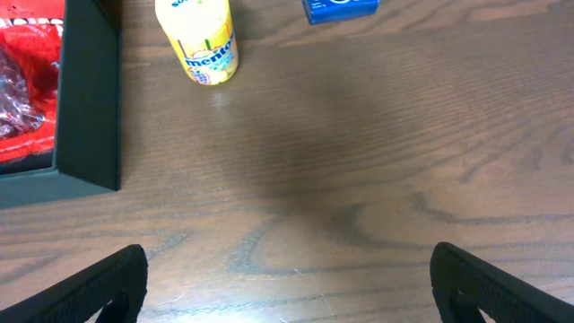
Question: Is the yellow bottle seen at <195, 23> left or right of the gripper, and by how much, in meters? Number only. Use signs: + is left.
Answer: 0.068

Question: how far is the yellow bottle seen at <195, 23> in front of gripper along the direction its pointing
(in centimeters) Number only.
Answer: 16.9

